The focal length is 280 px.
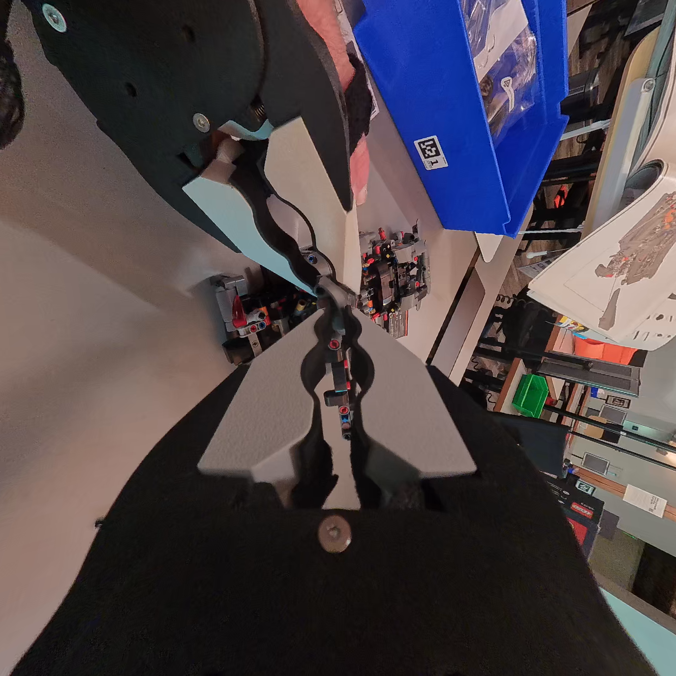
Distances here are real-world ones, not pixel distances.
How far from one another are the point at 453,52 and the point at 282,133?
0.759ft

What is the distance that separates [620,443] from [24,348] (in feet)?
21.732

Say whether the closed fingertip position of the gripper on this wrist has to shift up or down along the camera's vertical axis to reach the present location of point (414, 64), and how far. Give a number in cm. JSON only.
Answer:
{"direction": "up", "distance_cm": 23.2}

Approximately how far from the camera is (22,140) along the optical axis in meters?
0.151

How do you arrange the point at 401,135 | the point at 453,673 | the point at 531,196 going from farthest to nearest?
1. the point at 531,196
2. the point at 401,135
3. the point at 453,673

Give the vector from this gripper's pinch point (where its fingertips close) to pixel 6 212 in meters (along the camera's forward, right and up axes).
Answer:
(0.001, -0.180, 0.053)

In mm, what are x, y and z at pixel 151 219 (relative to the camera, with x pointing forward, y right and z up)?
(196, -129, 82)

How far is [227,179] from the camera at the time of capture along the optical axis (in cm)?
12.6

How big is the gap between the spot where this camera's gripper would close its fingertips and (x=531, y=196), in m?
0.396

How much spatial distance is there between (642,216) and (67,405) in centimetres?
63.4

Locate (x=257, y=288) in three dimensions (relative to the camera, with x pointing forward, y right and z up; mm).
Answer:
(260, -74, 45)

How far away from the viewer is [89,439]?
0.200 m

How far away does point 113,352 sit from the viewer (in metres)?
0.199

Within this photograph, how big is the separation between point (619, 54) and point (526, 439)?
4.606 m

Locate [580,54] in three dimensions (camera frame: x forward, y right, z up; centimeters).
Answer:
(289.1, 247.4, 289.1)

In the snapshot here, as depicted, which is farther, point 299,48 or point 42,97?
point 42,97

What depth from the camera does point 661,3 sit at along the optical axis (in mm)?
930

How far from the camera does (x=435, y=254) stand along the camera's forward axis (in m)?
0.443

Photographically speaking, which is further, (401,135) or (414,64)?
(401,135)

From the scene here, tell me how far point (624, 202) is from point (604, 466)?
6.260 m

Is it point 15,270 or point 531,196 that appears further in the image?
point 531,196

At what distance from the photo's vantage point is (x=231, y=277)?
0.218m

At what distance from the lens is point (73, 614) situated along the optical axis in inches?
1.71

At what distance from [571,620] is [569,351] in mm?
2316

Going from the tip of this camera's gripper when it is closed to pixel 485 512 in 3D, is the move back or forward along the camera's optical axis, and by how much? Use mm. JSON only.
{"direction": "back", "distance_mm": 96}

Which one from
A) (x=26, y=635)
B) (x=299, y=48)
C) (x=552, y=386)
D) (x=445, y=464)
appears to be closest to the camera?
(x=445, y=464)

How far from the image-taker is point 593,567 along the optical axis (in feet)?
16.311
